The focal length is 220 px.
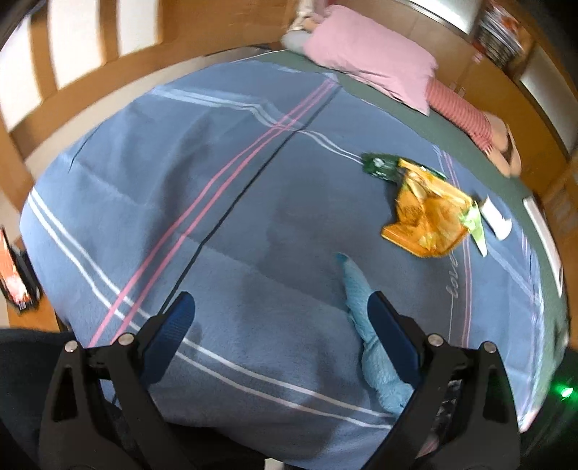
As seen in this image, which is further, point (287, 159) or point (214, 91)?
point (214, 91)

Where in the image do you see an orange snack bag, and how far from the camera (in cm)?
(426, 221), 21.4 cm

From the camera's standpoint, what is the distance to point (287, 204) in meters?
0.230

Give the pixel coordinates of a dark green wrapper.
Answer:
[381, 166]

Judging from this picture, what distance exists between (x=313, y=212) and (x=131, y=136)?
0.278 meters

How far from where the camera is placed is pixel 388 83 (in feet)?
1.764

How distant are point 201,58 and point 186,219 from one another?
52.1cm

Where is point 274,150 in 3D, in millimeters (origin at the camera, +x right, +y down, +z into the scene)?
(-7, -106, 272)

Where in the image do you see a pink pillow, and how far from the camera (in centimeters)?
(376, 69), 53.3 centimeters

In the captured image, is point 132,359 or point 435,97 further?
point 435,97

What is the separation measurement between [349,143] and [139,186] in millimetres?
306

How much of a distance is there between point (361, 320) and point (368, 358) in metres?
0.034

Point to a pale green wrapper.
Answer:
[475,224]

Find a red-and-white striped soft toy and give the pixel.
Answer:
(466, 116)

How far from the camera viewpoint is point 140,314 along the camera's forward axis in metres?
0.143

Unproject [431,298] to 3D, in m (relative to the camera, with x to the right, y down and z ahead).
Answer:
(0.172, 0.075, 0.201)

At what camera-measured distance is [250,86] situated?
373 millimetres

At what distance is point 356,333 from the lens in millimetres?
169

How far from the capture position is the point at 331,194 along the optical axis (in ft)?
0.822

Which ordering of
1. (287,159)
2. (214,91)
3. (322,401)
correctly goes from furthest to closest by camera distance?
(214,91) → (287,159) → (322,401)

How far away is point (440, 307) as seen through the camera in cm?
19.7

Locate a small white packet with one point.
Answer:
(497, 217)

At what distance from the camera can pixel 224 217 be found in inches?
8.16
